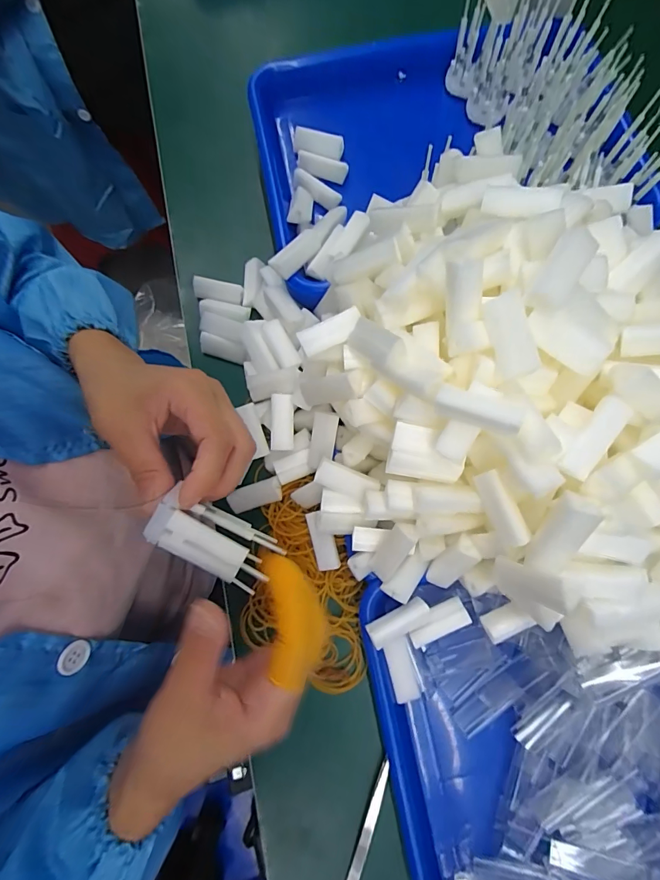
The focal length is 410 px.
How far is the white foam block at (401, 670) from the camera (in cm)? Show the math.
Edges: (394, 639), (410, 702)
Real size ~ 4.9 cm
Size in the image = sqrt((410 - 394)**2 + (702 - 639)**2) = 65 px
Depth = focal length * real size / size in the image = 410 * 4.9 / 65 = 30.9 cm
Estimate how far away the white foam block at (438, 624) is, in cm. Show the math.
Edges: (409, 639), (465, 608)
Real size ~ 4.7 cm
Size in the image = sqrt((465 - 409)**2 + (639 - 608)**2) = 64 px
Depth = focal length * real size / size in the image = 410 * 4.7 / 64 = 30.1 cm
